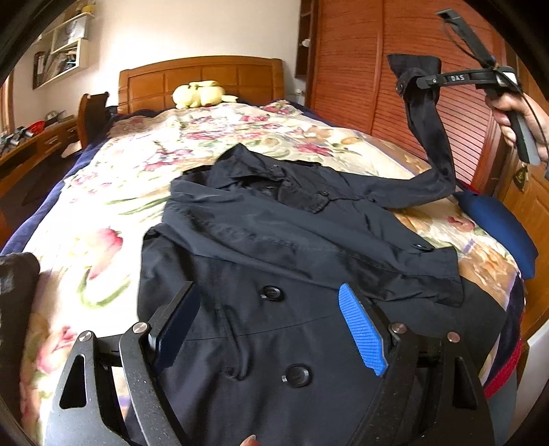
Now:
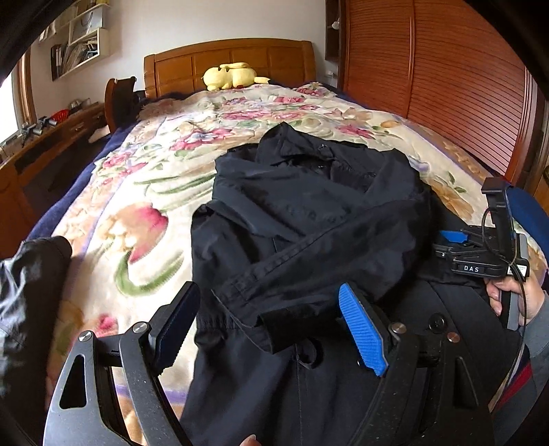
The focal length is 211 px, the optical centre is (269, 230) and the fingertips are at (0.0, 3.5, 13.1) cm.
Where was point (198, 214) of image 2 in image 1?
[147, 237]
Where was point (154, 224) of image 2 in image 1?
[111, 244]
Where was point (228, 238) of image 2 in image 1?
[170, 259]
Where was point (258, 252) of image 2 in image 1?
[196, 271]
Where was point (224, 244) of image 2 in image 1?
[166, 264]
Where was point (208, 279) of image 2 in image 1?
[150, 296]
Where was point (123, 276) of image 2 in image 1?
[83, 291]
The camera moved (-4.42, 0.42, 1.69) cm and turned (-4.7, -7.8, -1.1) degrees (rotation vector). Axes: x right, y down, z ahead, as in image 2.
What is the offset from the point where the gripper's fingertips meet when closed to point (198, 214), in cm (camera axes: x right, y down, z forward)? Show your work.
Same point in image 1: (147, 237)
Lens distortion: too large to triangulate
Estimated depth: about 29.2 cm
Right of the camera: about -10.2 cm
Down from the camera: about -2.3 cm
Offset = (right, down, depth) - fingertips = (-10.2, -2.3, 29.2) - (0.0, 3.5, 13.1) = (-10.2, -5.8, 16.1) cm
Is that point where the fingertips would close? no
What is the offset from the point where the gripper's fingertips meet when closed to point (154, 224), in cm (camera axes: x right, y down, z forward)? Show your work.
Same point in image 1: (111, 244)
Lens distortion: too large to triangulate
Estimated depth: about 30.6 cm
Right of the camera: about -18.7 cm
Down from the camera: about -1.1 cm
Offset = (right, down, depth) - fingertips = (-18.7, -1.1, 30.6) - (0.0, 3.5, 13.1) = (-18.7, -4.6, 17.5) cm
Is that point where the fingertips would close? no
